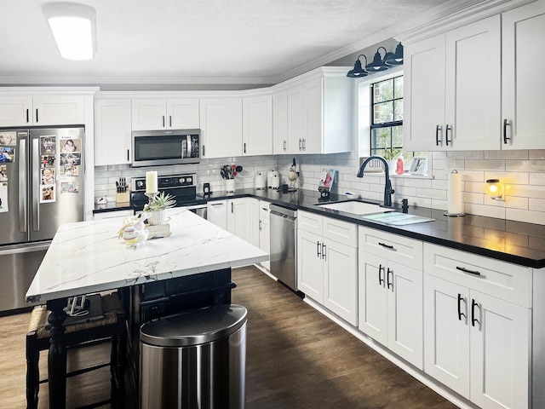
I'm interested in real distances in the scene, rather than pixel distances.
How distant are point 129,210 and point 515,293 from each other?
3.95 m

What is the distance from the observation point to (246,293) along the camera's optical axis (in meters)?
4.34

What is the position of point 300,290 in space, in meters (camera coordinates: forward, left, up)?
(4.14, -0.28, -0.86)

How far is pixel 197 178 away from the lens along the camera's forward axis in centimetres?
554

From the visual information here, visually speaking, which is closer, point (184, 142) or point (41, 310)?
point (41, 310)

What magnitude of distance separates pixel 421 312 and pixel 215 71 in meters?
3.79

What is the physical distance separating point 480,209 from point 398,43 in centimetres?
158

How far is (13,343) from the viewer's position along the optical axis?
133 inches

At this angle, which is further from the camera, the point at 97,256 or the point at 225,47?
the point at 225,47

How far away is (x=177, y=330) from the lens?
1.90 m

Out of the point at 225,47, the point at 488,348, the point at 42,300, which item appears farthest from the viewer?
the point at 225,47

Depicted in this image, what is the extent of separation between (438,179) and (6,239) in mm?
4020

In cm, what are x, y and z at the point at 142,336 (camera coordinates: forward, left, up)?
(190, 59, -61)

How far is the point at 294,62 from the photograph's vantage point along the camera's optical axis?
474cm

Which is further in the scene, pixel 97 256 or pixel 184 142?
pixel 184 142

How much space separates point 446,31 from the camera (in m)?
2.71

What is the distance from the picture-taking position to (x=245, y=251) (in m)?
2.23

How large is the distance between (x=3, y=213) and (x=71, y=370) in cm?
195

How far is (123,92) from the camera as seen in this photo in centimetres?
486

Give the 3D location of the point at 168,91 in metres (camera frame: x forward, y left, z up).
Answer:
(5.08, 1.28, 1.38)

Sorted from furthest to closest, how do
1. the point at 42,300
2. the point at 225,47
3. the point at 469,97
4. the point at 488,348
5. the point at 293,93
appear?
the point at 293,93 → the point at 225,47 → the point at 469,97 → the point at 488,348 → the point at 42,300

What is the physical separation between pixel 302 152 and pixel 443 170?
174 centimetres

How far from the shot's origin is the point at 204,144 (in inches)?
208
